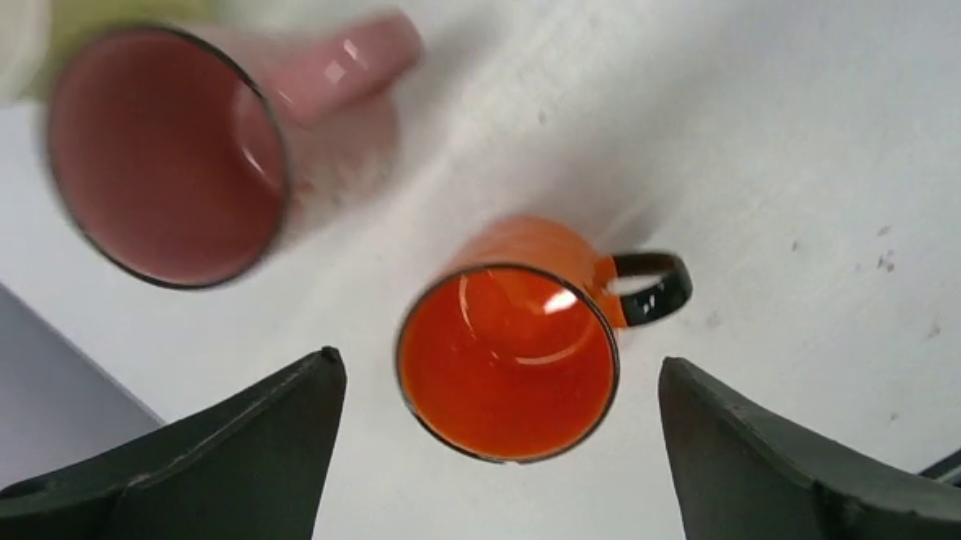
1. If a vertical line through the gripper splits the frame and I delete the piece lacking the curved handle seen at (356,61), is it the right or left piece that gets deleted?
[1] left
[2] right
2
2. Were the wrist camera rolled upside down about its lens axis, would the curved handle show up to the right or left of the pink mug?
[1] left
[2] right
1
3. Looking through the wrist camera, on which side of the gripper would you not find the pink mug: right or left?
[1] left
[2] right
2
